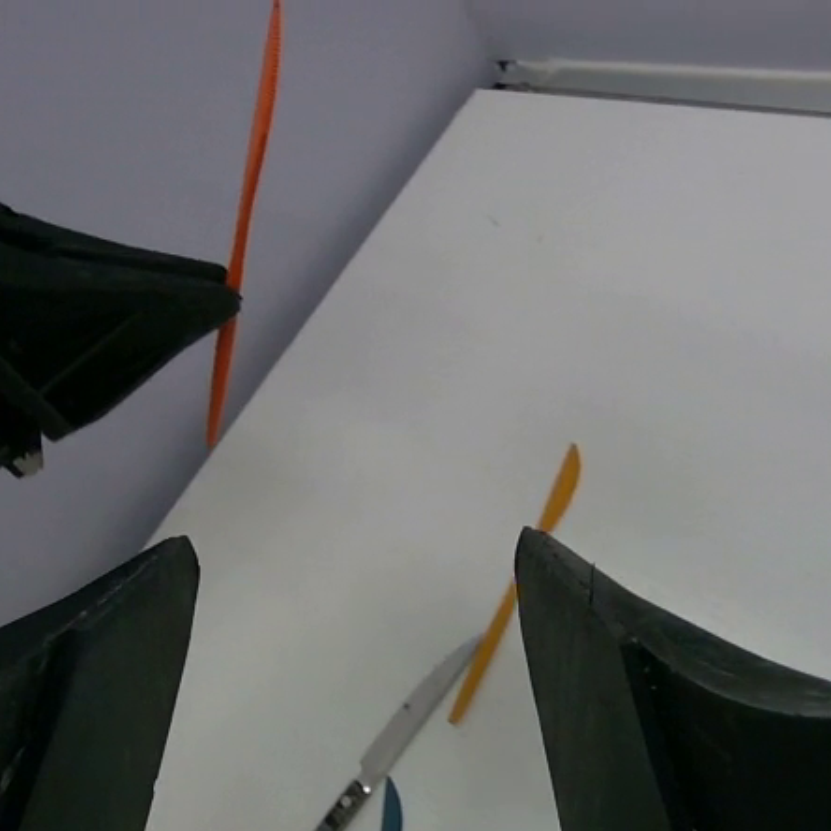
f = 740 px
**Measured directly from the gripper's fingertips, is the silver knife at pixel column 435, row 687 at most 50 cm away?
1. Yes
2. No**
1

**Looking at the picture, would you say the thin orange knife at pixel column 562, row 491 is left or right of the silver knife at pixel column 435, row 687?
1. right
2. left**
1

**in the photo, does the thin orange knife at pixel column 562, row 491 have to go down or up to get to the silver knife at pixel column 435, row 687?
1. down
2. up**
1

